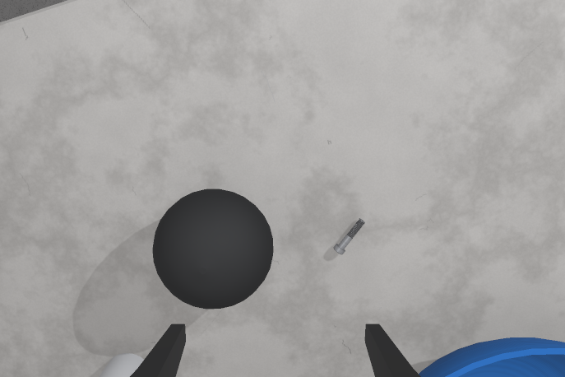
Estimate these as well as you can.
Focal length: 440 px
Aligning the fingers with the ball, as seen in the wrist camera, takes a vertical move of 0.010 metres up.
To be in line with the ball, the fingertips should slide 0.026 metres left.
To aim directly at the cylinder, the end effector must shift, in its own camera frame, down.
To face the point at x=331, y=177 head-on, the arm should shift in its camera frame up.
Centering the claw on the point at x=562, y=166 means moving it 0.148 metres right and 0.036 metres up.
